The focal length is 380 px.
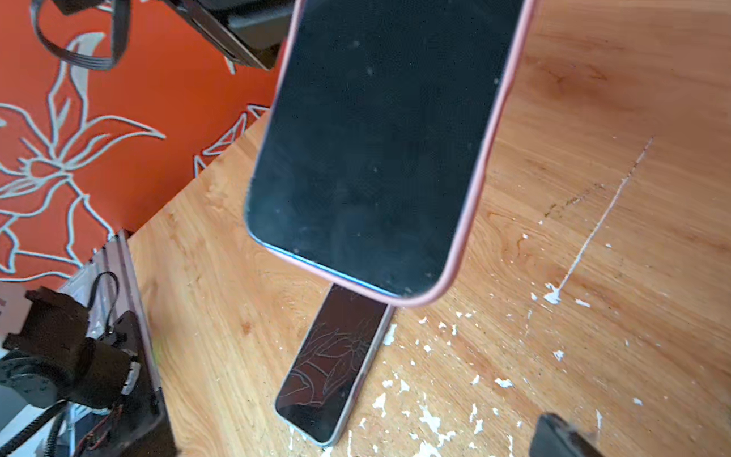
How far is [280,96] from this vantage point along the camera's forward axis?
129 mm

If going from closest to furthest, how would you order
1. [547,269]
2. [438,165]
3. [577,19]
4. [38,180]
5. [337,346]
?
[438,165], [547,269], [337,346], [577,19], [38,180]

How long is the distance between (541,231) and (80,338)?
474mm

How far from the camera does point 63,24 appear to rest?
517mm

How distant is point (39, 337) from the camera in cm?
36.0

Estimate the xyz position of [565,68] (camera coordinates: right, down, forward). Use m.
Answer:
(0.227, -0.171, 0.438)

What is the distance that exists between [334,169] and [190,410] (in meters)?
0.386

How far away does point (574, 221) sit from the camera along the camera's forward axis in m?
0.338

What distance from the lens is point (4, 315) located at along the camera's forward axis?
339 mm

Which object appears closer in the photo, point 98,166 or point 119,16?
point 119,16

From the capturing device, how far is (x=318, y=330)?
0.377 m

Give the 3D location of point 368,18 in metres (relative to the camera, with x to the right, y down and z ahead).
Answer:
(0.001, -0.064, 0.121)

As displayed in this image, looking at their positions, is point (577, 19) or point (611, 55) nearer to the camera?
point (611, 55)

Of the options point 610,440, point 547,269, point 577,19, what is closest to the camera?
point 610,440

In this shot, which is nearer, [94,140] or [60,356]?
[60,356]

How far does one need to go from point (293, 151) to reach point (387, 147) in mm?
32

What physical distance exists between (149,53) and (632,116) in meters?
0.658

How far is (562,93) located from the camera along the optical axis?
16.59 inches

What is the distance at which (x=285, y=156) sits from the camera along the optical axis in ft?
0.412

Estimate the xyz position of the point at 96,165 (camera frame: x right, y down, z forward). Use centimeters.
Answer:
(-44.9, -9.9, 61.7)

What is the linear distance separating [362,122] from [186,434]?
39.6 centimetres

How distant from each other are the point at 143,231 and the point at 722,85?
0.766 m

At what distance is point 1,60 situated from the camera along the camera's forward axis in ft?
1.625
